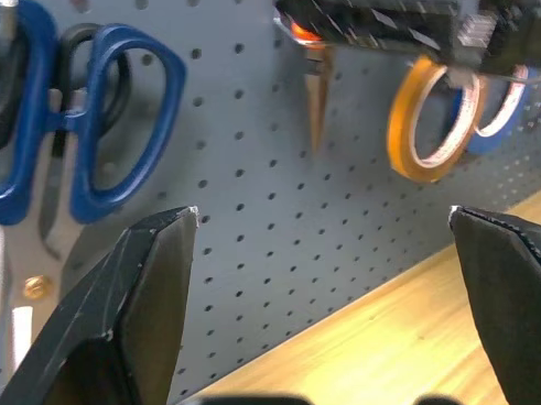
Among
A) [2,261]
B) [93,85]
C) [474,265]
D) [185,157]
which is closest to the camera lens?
[474,265]

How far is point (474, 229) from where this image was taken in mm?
98

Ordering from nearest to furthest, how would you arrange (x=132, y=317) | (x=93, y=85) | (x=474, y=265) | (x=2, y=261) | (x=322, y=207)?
(x=132, y=317) < (x=474, y=265) < (x=93, y=85) < (x=2, y=261) < (x=322, y=207)

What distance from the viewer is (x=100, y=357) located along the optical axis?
0.064 meters

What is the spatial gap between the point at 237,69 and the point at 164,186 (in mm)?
72

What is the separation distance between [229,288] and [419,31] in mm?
209

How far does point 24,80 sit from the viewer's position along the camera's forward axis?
0.467 ft

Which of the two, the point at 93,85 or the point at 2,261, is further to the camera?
the point at 2,261

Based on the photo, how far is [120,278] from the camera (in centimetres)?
7.3

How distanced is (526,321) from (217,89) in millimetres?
183

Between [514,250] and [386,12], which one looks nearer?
[514,250]

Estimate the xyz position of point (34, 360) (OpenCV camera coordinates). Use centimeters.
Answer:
(-3.3, 2.2, 6.2)

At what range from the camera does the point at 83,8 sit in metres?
0.170

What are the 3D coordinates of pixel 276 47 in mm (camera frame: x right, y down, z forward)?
(3, -83, 230)

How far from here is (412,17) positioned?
0.526 ft

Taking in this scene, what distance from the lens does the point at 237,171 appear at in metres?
0.260

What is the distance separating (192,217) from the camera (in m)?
0.108

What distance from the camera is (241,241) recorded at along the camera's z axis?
0.947 ft

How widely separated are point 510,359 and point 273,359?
303 mm

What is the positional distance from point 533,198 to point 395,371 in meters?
0.371

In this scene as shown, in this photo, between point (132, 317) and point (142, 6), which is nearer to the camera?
point (132, 317)

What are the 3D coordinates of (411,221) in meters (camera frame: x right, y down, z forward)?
(0.134, 0.018, 0.410)

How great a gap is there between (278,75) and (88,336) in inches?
7.88
